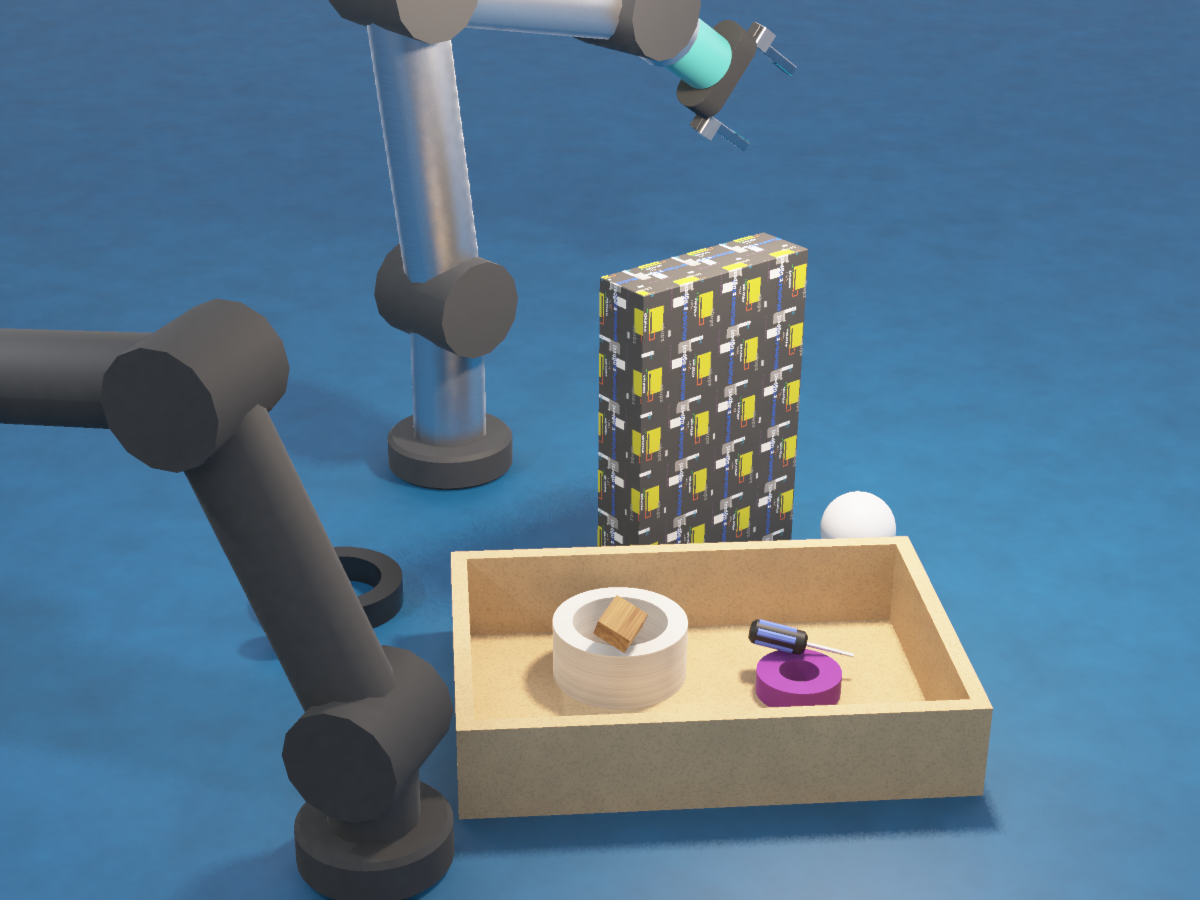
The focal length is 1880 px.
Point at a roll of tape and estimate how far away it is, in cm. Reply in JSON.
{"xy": [800, 668], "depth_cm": 149.7}
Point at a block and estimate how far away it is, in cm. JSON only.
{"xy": [620, 623], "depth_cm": 143.6}
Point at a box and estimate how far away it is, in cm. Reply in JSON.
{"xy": [701, 395], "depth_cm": 158.0}
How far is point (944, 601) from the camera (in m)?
1.62
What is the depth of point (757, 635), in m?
1.49
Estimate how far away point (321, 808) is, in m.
1.24
